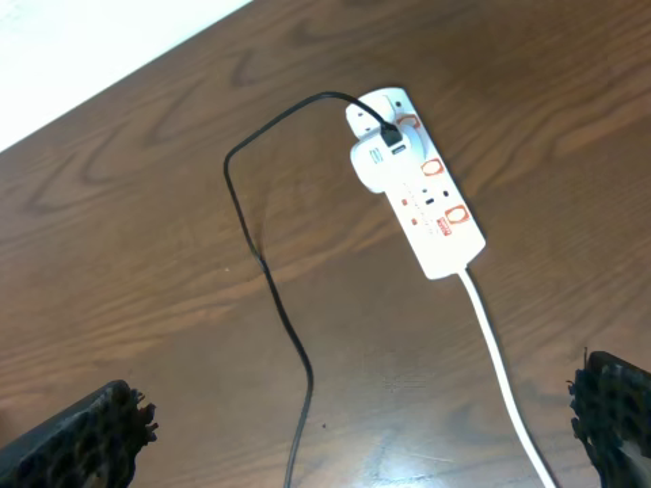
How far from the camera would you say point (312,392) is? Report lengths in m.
~0.458 metres
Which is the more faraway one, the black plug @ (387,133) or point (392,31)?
point (392,31)
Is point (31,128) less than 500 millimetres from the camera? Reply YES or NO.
NO
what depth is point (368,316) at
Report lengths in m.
~0.453 metres
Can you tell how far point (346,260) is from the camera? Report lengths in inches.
~18.4 inches
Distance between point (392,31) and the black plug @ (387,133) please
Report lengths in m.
~0.157 metres
